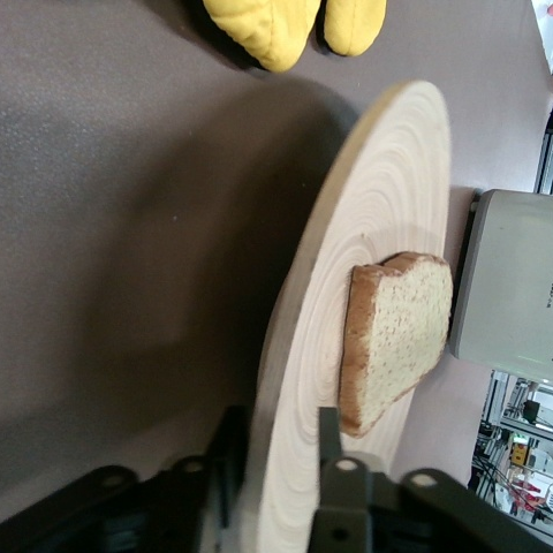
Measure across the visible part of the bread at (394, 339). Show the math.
Real size ≈ 9.7 cm
Edge pixels: (387, 407), (404, 252)
Apparent size = √((404 - 387)² + (407 - 252)²) = 156 px
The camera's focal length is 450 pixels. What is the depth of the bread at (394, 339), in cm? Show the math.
Distance = focal length · real size / apparent size = 450 · 9.7 / 156 = 28.0 cm
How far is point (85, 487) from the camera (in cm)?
10.7
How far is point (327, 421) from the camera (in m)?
0.150
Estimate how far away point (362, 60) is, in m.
0.264
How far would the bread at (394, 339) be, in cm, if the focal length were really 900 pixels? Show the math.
Distance = focal length · real size / apparent size = 900 · 9.7 / 156 = 56.0 cm
